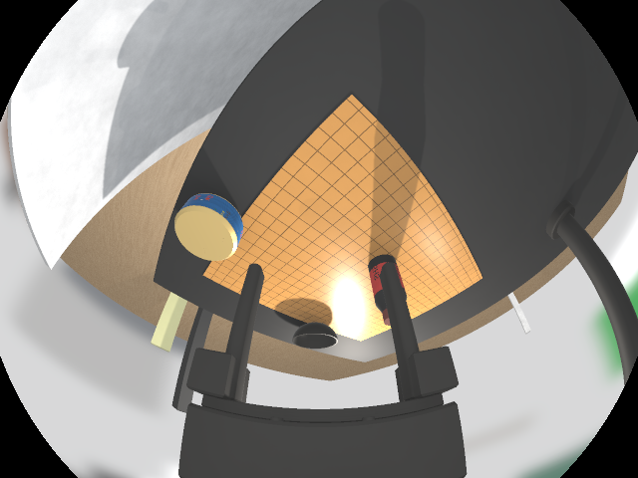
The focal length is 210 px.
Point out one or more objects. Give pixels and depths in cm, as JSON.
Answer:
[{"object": "bowl", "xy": [315, 339], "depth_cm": 45.3}, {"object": "can", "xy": [209, 227], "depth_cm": 21.0}]

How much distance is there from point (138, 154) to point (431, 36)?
2.070 ft

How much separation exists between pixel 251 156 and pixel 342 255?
0.173m

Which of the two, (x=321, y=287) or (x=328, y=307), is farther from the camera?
(x=328, y=307)

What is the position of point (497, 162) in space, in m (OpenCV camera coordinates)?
(0.225, -0.096, 0.186)

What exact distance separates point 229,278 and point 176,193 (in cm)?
131.3

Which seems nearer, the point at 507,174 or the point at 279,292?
the point at 507,174

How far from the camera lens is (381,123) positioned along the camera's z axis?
0.570 feet

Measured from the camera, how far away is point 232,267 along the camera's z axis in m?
0.307

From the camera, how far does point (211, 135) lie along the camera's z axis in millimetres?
177

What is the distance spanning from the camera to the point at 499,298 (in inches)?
16.44

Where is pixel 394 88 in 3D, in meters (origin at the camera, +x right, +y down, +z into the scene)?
(0.068, -0.137, 0.149)

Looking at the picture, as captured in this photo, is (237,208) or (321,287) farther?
(321,287)

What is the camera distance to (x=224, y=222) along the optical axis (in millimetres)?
209

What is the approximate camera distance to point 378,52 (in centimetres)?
12.7

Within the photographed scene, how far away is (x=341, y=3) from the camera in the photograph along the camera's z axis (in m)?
0.096

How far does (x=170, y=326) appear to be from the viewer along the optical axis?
1.288 m

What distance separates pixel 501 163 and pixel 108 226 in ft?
8.894
